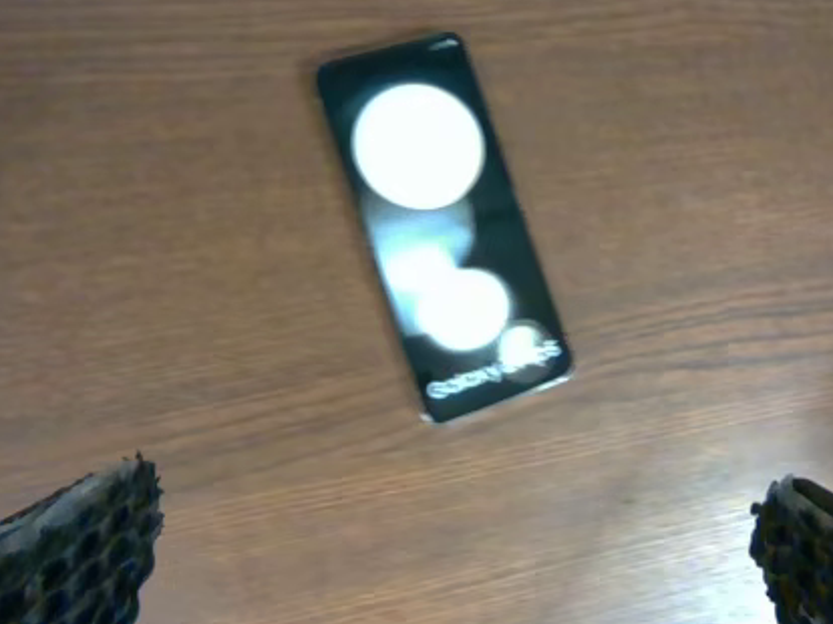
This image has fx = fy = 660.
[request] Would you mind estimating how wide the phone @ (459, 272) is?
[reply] 6.8 cm
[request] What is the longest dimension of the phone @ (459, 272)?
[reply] 16.1 cm
